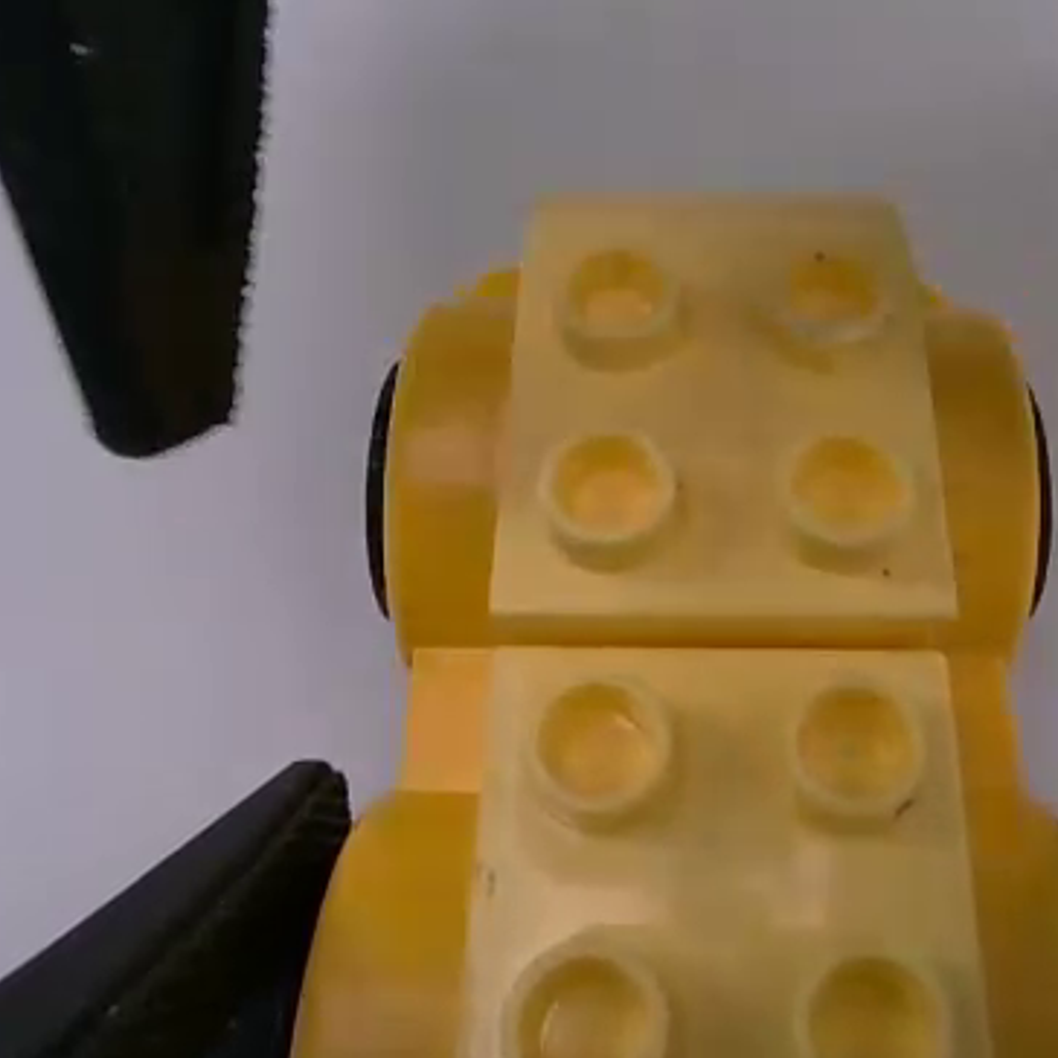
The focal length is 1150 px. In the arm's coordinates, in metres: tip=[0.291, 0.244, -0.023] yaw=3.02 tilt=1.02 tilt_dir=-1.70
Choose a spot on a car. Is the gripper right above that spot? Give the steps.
Car: pixel (725, 568)
Going straight down, the gripper lands at: (709, 820)
Offset right in the picture ≈ 0.001 m
Offset up in the picture ≈ 0.011 m
Picture right, in the arm's axes = (cos(yaw), sin(yaw)) = (cos(3.02), sin(3.02)) = (-0.993, 0.121)
Picture up, in the arm's axes = (-sin(yaw), cos(yaw)) = (-0.121, -0.993)
Move = offset right × picture right + offset up × picture up = 0.001 × (-0.993, 0.121) + 0.011 × (-0.121, -0.993) = (-0.002, -0.011) m
Goal = tip + move = (0.291, 0.244) + (-0.002, -0.011) = (0.289, 0.233) m
Distance to move = √((-0.002)² + (-0.011)²) = 0.011 m
Lined up (within 0.02 m)? 0.011 < 0.02, so yes
